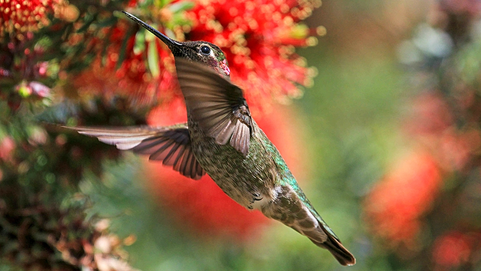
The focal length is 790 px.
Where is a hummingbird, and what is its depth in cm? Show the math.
Location: (224, 144)
Endpoints: (122, 11), (350, 264)
Size in pixels = sqrt((350 - 122)^2 + (264 - 11)^2) = 341 px
Real size: about 9.1 cm
Distance = focal length * real size / size in pixels = 790 * 9.1 / 341 = 21.1 cm
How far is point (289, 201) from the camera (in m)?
0.218
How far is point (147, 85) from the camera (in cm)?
23.1
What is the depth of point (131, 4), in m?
0.214
